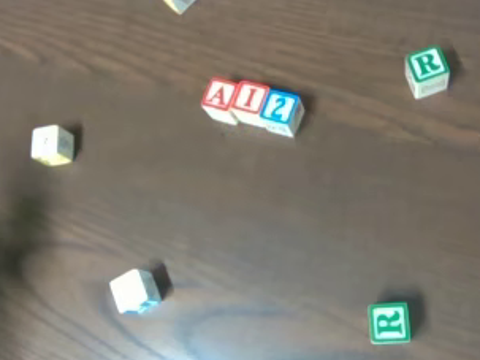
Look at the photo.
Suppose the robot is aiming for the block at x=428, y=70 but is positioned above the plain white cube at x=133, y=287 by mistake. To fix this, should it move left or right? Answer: Right
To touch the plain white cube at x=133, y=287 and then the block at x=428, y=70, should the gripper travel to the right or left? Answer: Right
